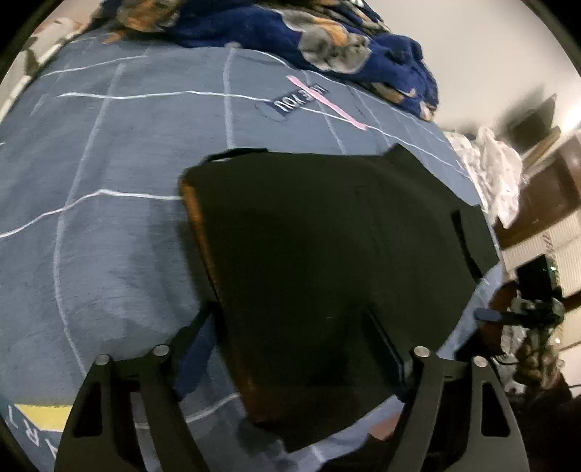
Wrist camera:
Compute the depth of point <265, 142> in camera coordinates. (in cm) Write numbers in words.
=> Eighteen centimetres
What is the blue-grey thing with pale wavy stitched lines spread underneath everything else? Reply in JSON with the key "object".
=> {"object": "quilted bedspread"}
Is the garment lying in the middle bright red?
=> No, it's black.
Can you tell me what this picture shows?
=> A gripper with two dark fingers reaches over a piece of black clothing with a brown leather-look patch, lying on a blue-grey quilted bedspread.
